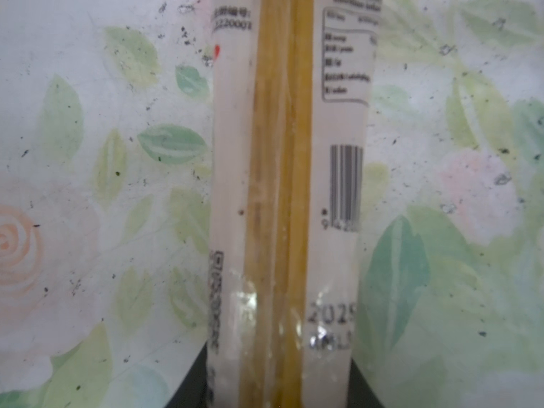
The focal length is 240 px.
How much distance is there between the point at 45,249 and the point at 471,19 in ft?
0.788

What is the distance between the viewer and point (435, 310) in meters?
0.106

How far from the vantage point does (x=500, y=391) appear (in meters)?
0.102

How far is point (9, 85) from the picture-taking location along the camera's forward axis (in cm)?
14.0

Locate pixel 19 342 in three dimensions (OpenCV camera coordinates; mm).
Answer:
(-131, 67, 129)

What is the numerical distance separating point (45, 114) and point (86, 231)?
6.8 centimetres

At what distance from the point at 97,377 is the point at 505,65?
23.9cm

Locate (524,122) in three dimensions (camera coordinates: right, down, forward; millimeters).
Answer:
(113, -34, 106)

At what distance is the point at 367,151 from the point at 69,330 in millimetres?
171

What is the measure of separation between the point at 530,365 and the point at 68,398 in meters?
0.211

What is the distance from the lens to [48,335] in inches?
5.02

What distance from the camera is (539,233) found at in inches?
4.04

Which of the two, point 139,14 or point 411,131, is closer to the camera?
point 411,131

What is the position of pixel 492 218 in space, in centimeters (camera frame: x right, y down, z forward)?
(9.7, 0.6, 10.5)

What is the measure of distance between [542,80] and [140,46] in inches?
7.82

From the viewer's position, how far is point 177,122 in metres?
0.125

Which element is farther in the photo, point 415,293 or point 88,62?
point 88,62

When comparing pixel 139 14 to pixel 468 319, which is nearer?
pixel 468 319

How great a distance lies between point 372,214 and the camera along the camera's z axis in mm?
111

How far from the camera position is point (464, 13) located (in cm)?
11.1

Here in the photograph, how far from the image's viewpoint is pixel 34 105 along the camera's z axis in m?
0.137
